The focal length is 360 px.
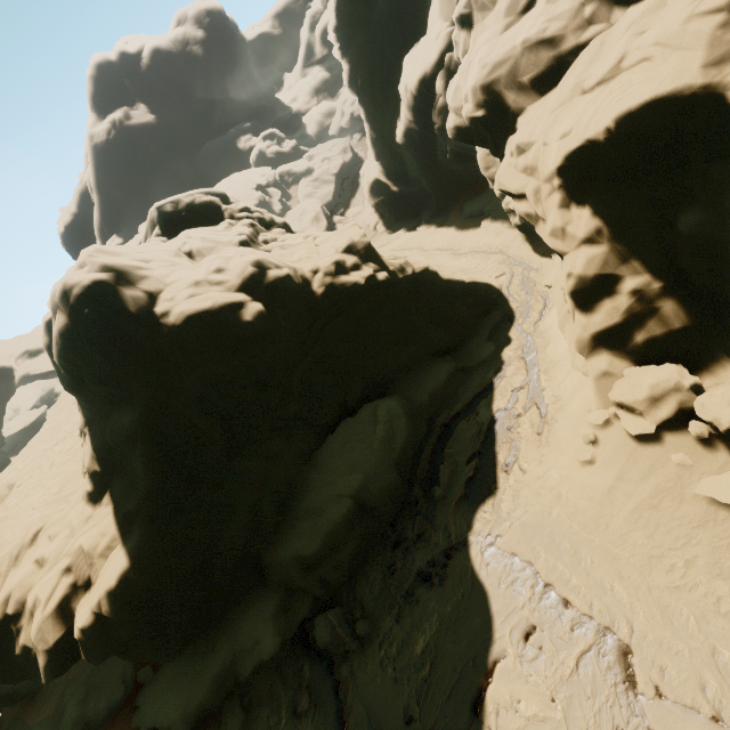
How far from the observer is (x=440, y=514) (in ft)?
37.4

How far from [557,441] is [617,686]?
214 inches

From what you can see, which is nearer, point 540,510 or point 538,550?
point 538,550

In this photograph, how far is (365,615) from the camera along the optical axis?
10430 mm

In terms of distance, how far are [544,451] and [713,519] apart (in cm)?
385

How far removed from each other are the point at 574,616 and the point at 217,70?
97.0 metres

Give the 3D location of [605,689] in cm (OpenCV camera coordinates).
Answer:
(455, 614, 691)

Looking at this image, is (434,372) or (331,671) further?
(434,372)

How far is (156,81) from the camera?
239ft

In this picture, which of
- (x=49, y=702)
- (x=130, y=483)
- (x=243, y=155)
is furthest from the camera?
(x=243, y=155)

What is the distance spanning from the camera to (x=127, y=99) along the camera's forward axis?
70438mm

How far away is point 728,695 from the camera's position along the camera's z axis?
6.11m

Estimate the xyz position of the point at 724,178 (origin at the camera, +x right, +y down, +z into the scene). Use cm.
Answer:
(795, -412, 806)

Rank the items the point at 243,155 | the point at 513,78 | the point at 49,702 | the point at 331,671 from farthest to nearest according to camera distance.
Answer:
the point at 243,155
the point at 49,702
the point at 513,78
the point at 331,671

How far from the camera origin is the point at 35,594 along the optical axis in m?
10.4

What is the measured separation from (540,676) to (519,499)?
13.0 feet

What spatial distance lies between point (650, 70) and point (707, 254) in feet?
14.8

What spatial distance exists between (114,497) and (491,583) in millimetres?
10762

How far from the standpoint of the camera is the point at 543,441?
11086 mm

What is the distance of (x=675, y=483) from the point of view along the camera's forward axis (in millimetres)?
8055

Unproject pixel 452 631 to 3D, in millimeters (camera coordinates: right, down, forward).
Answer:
(2146, 6550, 8977)

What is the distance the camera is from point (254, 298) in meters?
10.5

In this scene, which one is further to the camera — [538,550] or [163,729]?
[163,729]
